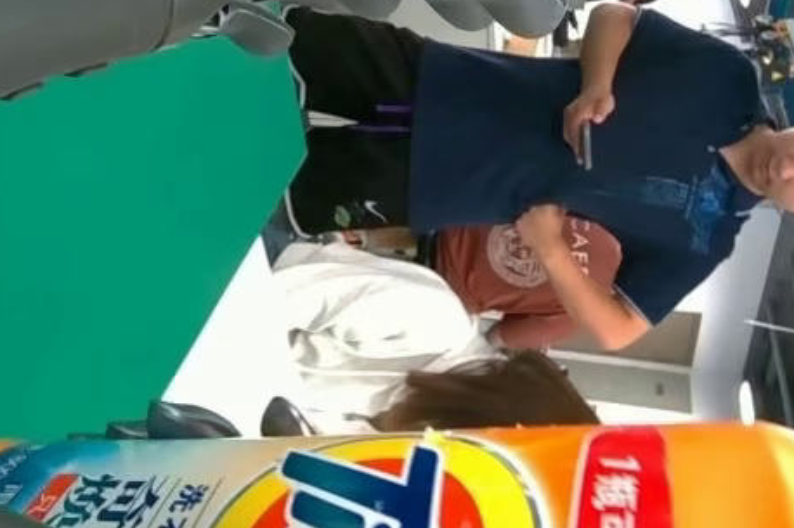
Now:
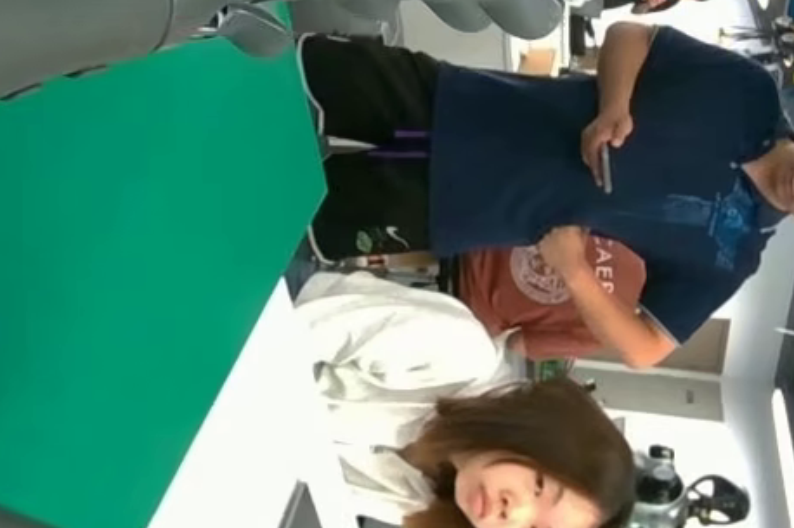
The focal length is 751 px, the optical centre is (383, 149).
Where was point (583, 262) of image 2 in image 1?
[560, 241]
